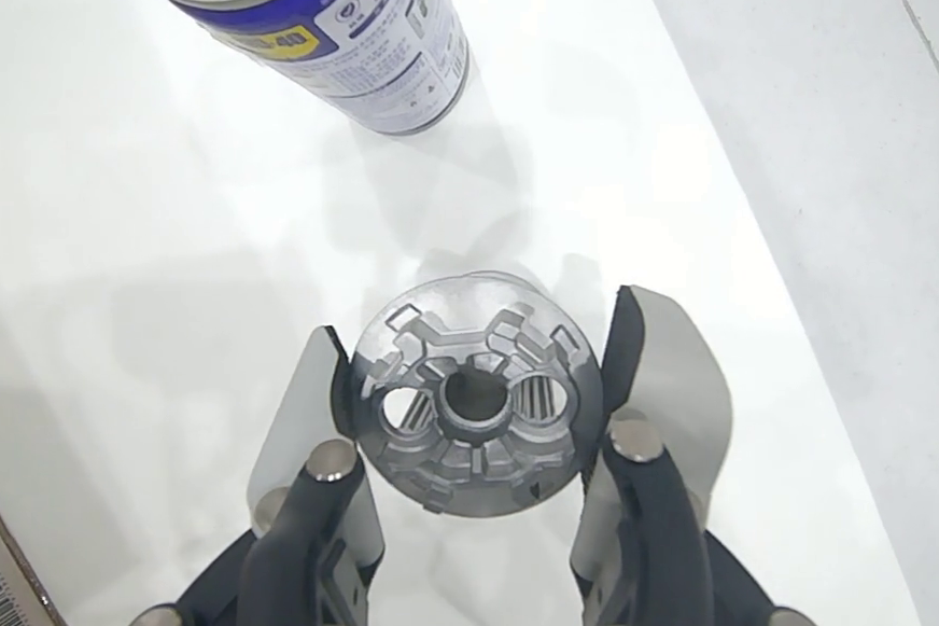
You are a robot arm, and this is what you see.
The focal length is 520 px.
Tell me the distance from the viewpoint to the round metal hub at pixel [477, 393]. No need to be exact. I'd estimate 4 inches.
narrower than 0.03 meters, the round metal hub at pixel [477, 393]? No
